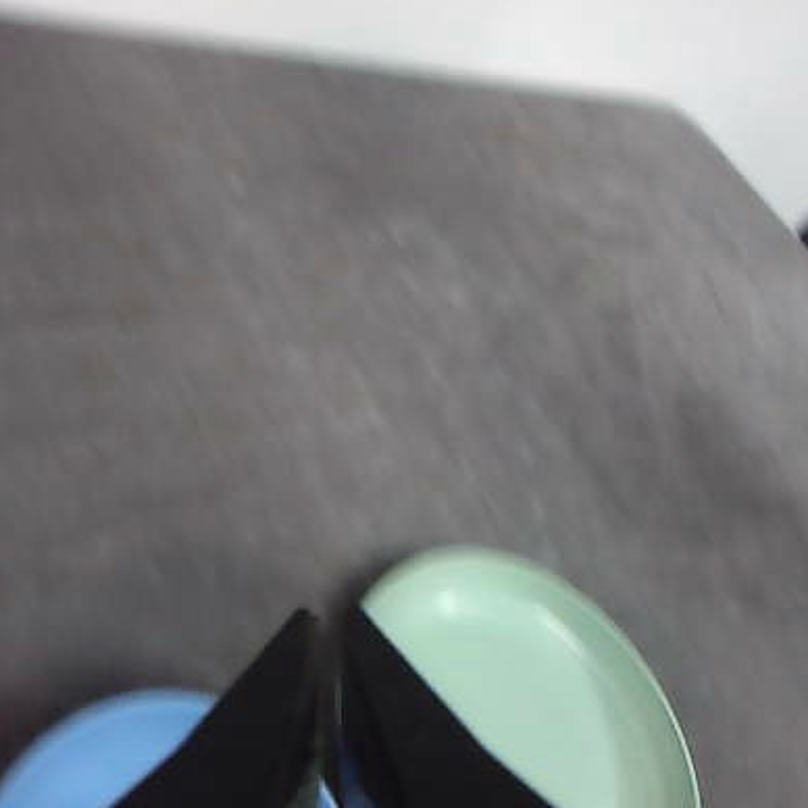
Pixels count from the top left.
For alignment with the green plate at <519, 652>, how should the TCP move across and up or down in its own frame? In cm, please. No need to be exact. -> It's 10 centimeters right and 22 centimeters down.
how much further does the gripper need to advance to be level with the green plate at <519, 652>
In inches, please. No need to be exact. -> I'd say 12 inches.
